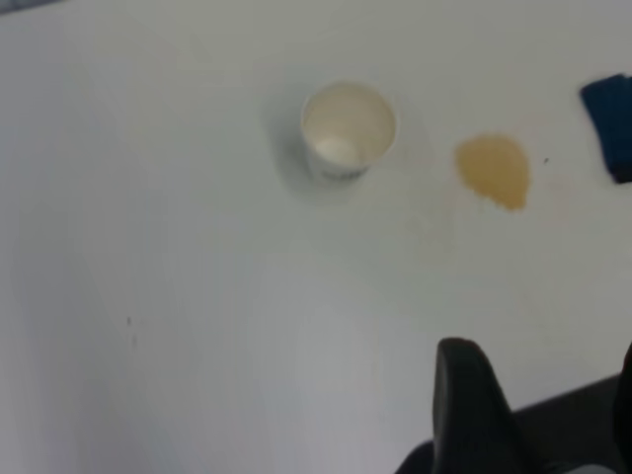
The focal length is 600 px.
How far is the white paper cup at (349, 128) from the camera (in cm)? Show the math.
Physical size: about 9.7 cm
Edges: (340, 82), (359, 175)
Apparent size = sqrt((359 - 340)^2 + (175 - 82)^2) = 95 px
Distance from the camera = focal length * physical size / apparent size = 600 * 9.7 / 95 = 61.3 cm
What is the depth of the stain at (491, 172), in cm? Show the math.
Physical size: about 7.9 cm
Edges: (459, 172), (528, 172)
Apparent size = 528 - 459 = 69 px
Distance from the camera = focal length * physical size / apparent size = 600 * 7.9 / 69 = 68.7 cm
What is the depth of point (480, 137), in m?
0.687
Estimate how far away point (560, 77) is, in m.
0.714
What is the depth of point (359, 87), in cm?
60.5
